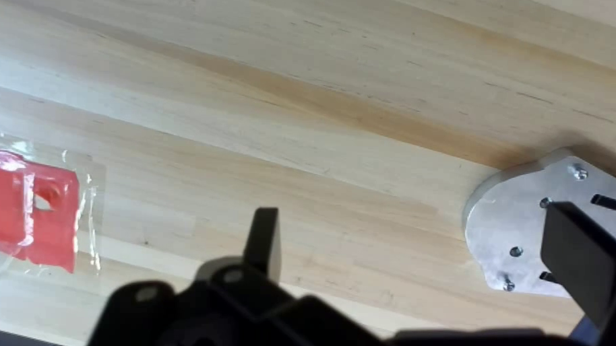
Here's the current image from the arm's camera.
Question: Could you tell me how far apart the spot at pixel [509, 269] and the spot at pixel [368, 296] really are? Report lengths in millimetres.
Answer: about 172 millimetres

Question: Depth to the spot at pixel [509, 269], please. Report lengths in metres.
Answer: about 0.559 metres

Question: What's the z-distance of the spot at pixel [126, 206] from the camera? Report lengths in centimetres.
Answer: about 59.3 centimetres

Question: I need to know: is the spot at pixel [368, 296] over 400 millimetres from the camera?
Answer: yep

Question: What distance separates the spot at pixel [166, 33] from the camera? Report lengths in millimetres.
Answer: about 489 millimetres

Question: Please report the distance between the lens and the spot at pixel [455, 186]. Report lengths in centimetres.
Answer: about 53.6 centimetres

